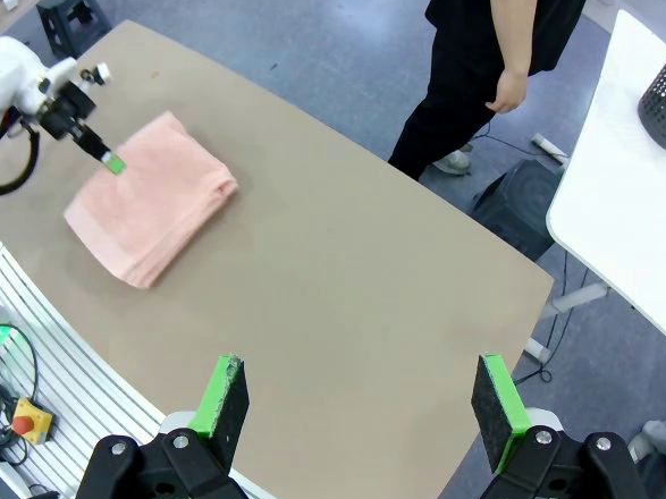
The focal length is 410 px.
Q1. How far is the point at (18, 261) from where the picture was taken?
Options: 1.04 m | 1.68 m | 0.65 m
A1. 0.65 m

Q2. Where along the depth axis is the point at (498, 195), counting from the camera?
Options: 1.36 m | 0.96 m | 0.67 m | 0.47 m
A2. 1.36 m

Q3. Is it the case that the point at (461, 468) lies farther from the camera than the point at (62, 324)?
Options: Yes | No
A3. Yes

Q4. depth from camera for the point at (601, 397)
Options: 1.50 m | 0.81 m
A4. 1.50 m

